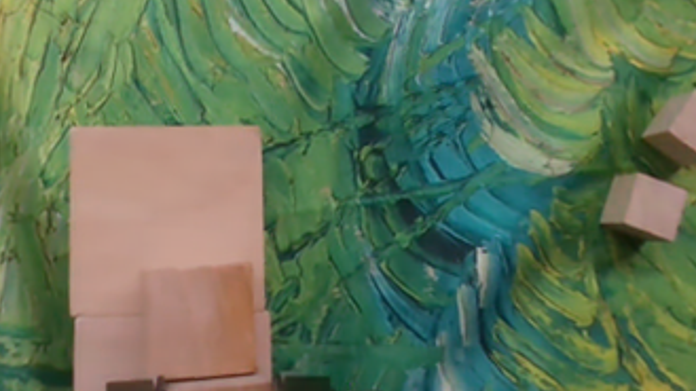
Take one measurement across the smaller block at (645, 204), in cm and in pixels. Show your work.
True size: about 2.2 cm
Edge pixels: (636, 235), (654, 178)
Size in the image = sqrt((654 - 636)^2 + (235 - 178)^2) = 60 px
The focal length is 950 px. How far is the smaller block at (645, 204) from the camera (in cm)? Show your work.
Depth = focal length * true size / size in the image = 950 * 2.2 / 60 = 34.8 cm
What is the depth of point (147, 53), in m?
0.36
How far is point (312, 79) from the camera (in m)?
0.37
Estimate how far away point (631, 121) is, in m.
0.37
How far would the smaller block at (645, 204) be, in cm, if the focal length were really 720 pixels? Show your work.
Depth = focal length * true size / size in the image = 720 * 2.2 / 60 = 26.4 cm
